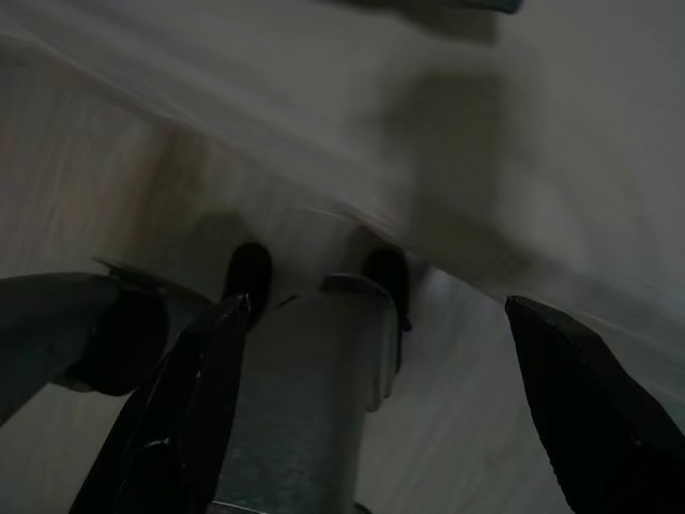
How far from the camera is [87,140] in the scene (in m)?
0.679

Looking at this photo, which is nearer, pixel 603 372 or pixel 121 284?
pixel 603 372

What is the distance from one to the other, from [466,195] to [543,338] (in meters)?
0.096

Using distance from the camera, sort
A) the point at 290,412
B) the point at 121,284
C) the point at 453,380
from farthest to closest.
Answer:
the point at 453,380
the point at 121,284
the point at 290,412

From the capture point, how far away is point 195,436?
0.072m

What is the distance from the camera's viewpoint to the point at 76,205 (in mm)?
688

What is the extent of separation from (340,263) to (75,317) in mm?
374

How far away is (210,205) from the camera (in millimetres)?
651

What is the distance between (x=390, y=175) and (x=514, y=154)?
0.164 ft

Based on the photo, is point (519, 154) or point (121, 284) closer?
point (519, 154)

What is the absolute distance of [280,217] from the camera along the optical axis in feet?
2.069

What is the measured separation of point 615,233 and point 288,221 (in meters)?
0.500

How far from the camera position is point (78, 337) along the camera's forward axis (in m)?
0.294

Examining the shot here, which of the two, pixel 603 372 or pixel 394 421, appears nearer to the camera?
pixel 603 372

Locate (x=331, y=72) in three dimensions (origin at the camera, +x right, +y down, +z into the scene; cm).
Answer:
(-0.5, -7.7, 18.6)

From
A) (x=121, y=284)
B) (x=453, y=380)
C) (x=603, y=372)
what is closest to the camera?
(x=603, y=372)

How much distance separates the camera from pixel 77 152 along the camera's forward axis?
0.682 meters

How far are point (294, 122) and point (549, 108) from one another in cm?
10.5

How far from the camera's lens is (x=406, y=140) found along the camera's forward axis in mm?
182

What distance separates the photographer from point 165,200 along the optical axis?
66.4cm

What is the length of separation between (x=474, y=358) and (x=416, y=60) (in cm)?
48.9

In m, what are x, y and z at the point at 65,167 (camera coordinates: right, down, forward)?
(-0.440, -0.134, 0.687)

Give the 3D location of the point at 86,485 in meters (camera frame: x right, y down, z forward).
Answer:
(-0.037, 0.033, 0.062)
